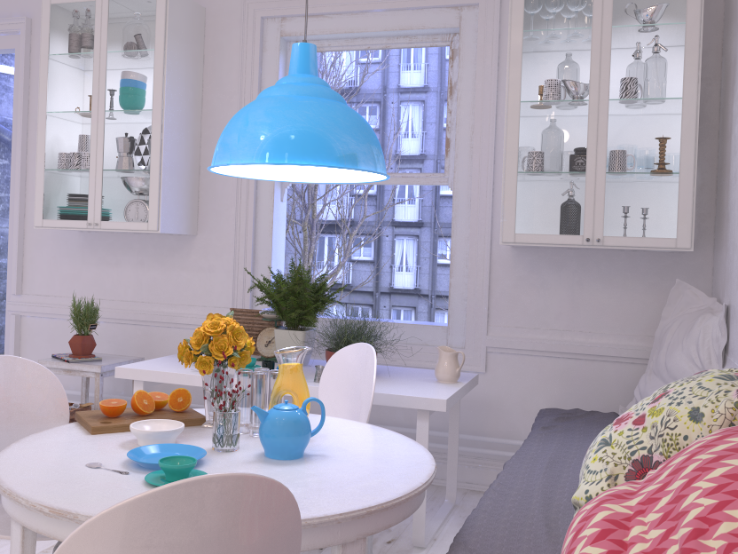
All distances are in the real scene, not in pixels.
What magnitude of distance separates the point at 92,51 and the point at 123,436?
276 cm

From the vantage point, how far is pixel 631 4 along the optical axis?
3423mm

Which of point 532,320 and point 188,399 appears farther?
point 532,320

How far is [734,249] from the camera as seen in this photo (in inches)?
121

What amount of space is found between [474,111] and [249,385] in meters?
2.40

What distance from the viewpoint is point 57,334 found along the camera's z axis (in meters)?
4.84

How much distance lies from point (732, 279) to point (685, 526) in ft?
6.79

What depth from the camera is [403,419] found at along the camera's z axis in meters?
4.18

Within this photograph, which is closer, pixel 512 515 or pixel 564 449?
pixel 512 515

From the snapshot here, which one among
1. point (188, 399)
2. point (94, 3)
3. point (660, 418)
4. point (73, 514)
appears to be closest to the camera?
point (73, 514)

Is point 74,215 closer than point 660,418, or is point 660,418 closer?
point 660,418

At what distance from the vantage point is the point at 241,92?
442 centimetres

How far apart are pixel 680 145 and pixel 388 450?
6.64 ft

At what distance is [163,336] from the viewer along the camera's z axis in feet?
15.1

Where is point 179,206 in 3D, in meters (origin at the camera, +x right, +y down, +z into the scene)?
(-1.05, -0.39, 4.33)

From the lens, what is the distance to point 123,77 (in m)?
4.20

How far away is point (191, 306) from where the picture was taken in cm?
455

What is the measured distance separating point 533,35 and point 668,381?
163 centimetres

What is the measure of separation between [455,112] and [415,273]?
3492 millimetres

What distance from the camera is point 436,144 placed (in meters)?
4.25

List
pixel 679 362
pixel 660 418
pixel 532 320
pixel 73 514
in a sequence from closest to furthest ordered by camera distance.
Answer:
pixel 73 514, pixel 660 418, pixel 679 362, pixel 532 320

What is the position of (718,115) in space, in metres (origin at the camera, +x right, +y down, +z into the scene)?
(1.64, -0.75, 3.69)

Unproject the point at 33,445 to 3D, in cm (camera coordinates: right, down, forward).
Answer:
(-90, 45, 210)
